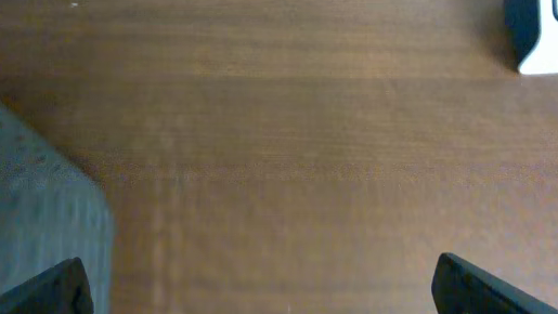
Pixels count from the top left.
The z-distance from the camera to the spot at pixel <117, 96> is 42.4 centimeters.
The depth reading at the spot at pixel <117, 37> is 45.0 centimeters.
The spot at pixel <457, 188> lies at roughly 38.8 centimeters from the camera.
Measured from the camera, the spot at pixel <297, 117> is 41.4 centimeters away.
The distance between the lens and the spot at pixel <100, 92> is 42.7 centimeters.
